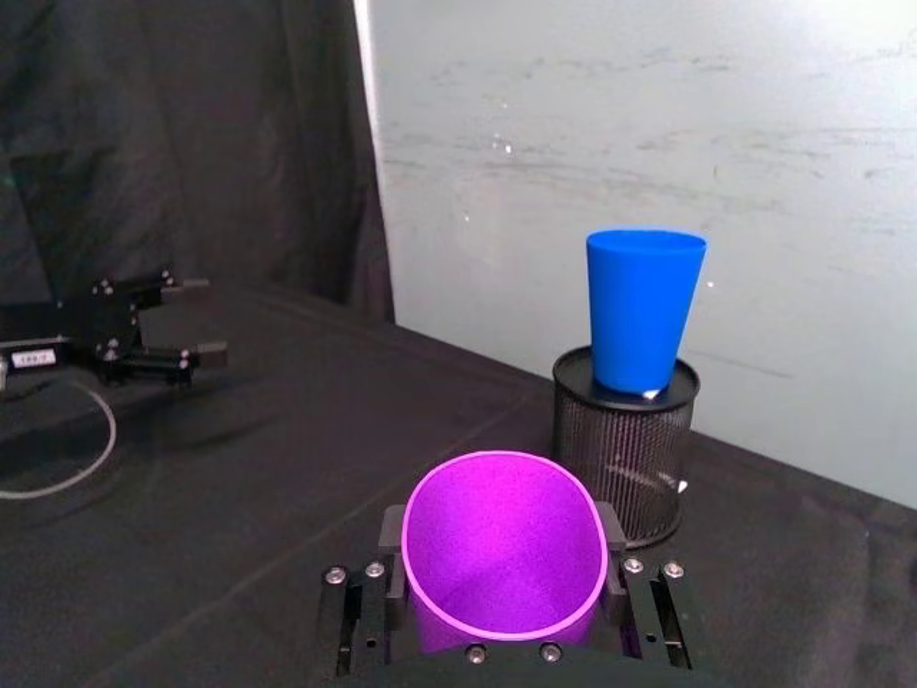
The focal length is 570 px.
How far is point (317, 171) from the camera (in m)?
0.967
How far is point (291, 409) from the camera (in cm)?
50.1
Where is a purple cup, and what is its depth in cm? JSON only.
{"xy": [505, 551], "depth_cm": 17.3}
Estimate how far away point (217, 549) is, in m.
0.340
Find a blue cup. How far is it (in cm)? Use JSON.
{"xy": [645, 271], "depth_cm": 28.2}
